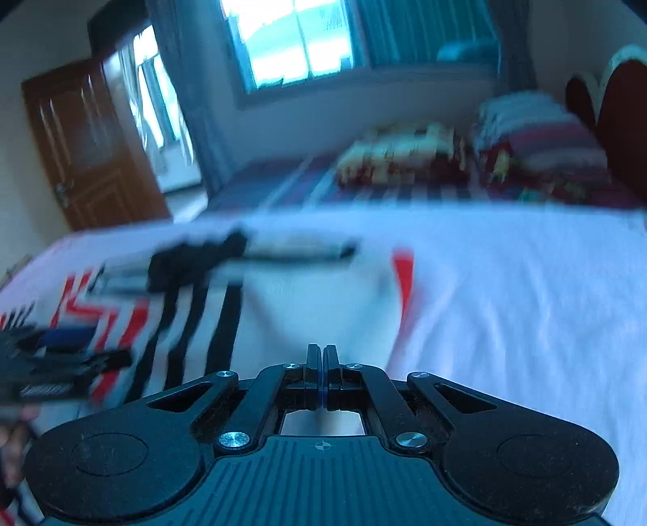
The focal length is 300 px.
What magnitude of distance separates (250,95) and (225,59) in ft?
1.03

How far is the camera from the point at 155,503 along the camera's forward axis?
0.03 meters

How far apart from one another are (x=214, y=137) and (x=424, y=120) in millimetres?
1254

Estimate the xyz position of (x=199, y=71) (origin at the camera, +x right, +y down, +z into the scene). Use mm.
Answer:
(-770, -1284, 1405)

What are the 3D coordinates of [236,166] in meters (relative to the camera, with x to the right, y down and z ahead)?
(-0.571, -0.737, 1.808)

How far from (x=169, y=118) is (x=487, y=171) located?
3.96m

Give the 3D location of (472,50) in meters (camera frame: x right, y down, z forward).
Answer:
(0.809, -1.261, 1.143)

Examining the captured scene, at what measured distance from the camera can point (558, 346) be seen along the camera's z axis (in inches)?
5.70

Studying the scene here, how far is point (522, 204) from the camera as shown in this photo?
76.0 centimetres

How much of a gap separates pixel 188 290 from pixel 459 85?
5.365 ft

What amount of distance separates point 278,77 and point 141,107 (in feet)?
8.15

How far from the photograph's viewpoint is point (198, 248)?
33.8cm

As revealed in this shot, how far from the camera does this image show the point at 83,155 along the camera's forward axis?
61.06 inches

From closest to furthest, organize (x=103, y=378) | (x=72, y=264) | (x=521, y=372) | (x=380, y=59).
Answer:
(x=521, y=372) → (x=103, y=378) → (x=72, y=264) → (x=380, y=59)

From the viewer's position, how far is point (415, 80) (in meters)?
1.28

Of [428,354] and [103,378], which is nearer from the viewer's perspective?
[428,354]

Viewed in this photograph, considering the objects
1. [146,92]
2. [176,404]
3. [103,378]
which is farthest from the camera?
[146,92]

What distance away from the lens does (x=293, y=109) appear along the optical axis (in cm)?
152.9

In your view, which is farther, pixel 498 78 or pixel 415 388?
pixel 498 78

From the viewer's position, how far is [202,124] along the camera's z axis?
1561 millimetres

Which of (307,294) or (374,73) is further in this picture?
(374,73)

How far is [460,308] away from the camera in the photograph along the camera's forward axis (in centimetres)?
19.3

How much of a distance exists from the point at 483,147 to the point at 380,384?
48.12 inches
